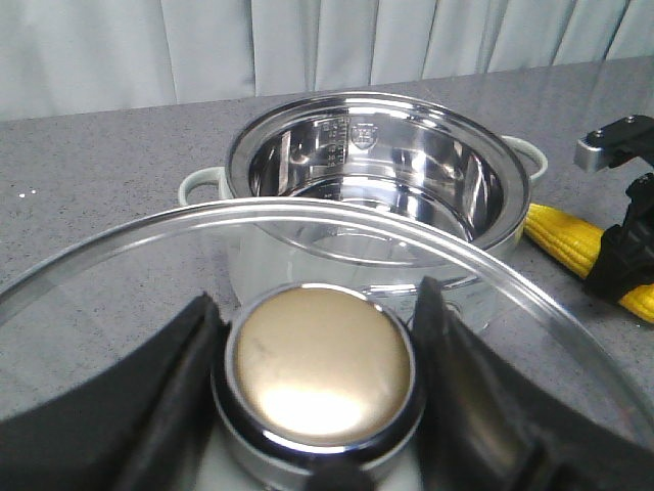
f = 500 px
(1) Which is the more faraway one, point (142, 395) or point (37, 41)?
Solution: It would be point (37, 41).
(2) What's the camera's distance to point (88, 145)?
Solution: Estimated at 63.4 cm.
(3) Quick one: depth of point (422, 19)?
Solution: It's 77.2 cm away.
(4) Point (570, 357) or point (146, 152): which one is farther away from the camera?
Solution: The farther one is point (146, 152).
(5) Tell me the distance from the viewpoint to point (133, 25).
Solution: I'd estimate 64.2 cm.
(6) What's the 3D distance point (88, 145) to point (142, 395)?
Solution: About 63.3 cm, straight-line.
